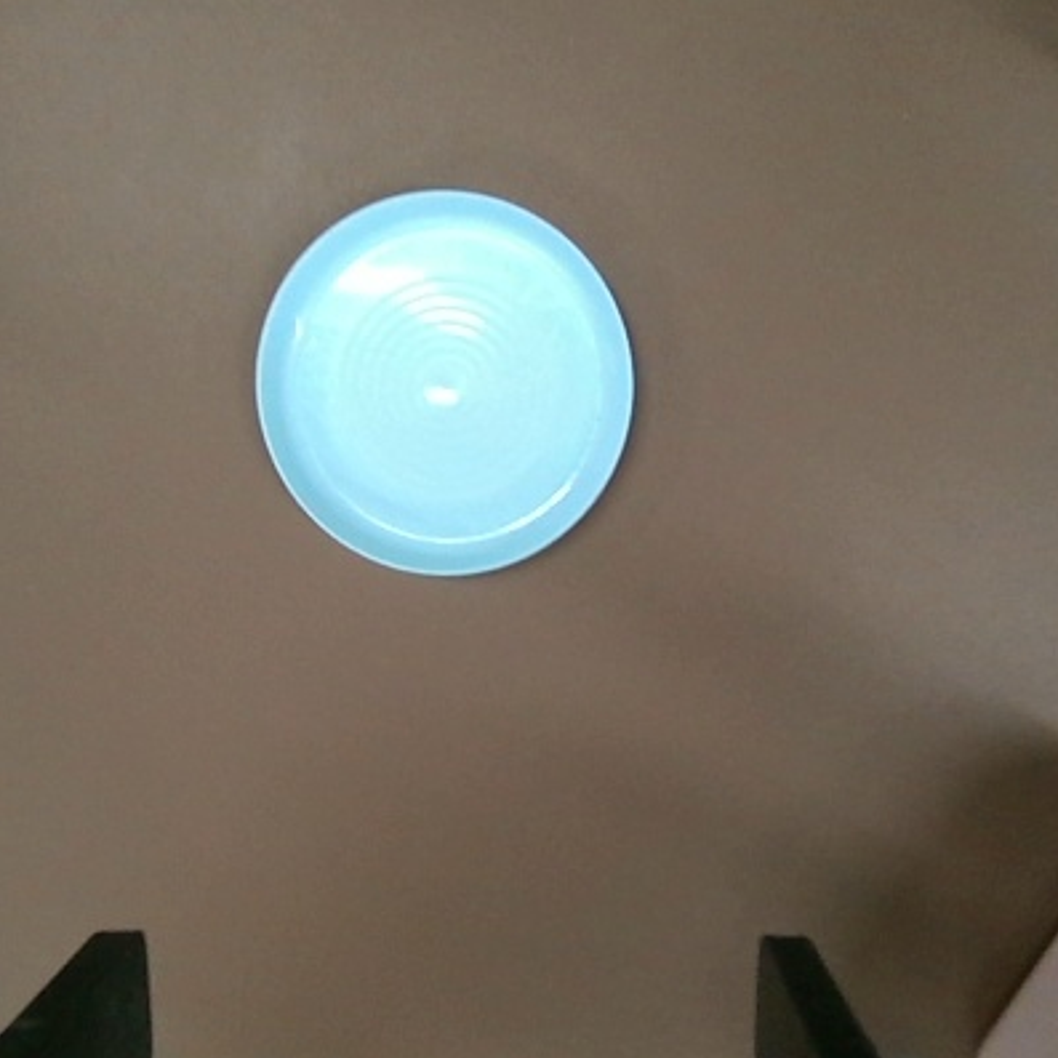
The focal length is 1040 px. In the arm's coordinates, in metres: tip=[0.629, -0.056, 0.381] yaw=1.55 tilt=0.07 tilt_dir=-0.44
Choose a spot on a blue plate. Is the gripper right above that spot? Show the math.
Blue plate: at (449, 382)
Where the gripper would land: (518, 611)
Offset right in the picture ≈ -0.031 m
Offset up in the picture ≈ 0.118 m
Picture right, in the arm's axes = (cos(yaw), sin(yaw)) = (cos(1.55), sin(1.55)) = (0.021, 1.000)
Picture up, in the arm's axes = (-sin(yaw), cos(yaw)) = (-1.000, 0.021)
Move = offset right × picture right + offset up × picture up = -0.031 × (0.021, 1.000) + 0.118 × (-1.000, 0.021) = (-0.119, -0.029) m
New position = tip + move = (0.629, -0.056) + (-0.119, -0.029) = (0.510, -0.085) m
Distance to move = √((-0.119)² + (-0.029)²) = 0.122 m
Lined up (within 0.02 m)? 0.122 ≥ 0.02, so no
